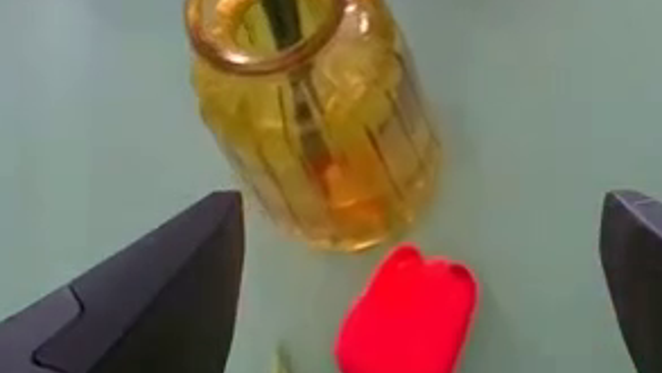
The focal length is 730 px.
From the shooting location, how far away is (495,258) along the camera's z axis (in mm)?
244

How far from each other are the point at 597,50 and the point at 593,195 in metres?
0.054

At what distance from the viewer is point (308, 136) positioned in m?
0.181

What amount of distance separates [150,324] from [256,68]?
0.098 meters

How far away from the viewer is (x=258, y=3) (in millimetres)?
168

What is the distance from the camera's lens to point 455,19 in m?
0.270

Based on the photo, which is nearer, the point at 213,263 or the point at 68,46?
the point at 213,263

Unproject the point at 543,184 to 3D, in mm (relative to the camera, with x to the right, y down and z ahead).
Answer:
(73, -1, 248)

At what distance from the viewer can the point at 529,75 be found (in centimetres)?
25.9

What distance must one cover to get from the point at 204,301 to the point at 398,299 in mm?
143

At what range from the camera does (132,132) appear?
0.923ft

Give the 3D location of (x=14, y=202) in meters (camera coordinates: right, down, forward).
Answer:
(-0.118, 0.005, 0.282)

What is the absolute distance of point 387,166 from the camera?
0.206 metres

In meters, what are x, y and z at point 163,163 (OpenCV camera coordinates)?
(-0.061, -0.009, 0.275)

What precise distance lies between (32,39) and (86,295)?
0.843ft

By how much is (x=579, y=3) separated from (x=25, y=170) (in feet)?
0.716

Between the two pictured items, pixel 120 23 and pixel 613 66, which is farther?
pixel 120 23

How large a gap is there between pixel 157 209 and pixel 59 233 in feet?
0.122

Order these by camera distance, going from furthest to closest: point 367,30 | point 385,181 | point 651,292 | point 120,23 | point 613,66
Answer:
1. point 120,23
2. point 613,66
3. point 385,181
4. point 367,30
5. point 651,292

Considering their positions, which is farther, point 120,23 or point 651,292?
point 120,23

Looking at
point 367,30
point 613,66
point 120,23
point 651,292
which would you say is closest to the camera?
point 651,292

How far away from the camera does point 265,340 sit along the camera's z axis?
9.89 inches

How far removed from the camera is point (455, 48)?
26.7cm
